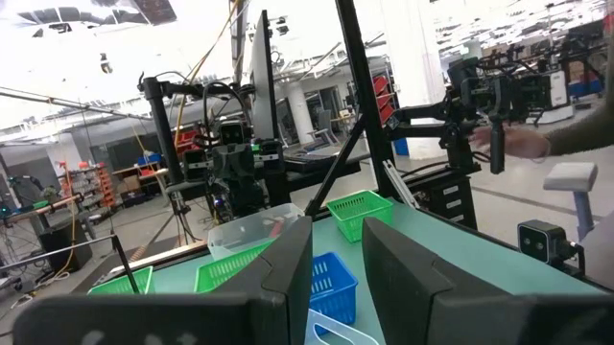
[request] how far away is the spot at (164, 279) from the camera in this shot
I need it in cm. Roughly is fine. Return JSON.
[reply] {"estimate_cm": 54}
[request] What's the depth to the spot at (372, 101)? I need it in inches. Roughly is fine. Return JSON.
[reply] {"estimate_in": 30}
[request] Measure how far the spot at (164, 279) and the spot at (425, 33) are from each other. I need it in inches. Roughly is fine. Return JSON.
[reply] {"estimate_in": 120}
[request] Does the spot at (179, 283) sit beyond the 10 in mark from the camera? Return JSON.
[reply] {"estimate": true}
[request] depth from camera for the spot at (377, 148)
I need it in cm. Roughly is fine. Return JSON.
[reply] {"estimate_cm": 77}
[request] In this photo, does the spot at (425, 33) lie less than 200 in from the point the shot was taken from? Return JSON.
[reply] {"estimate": true}
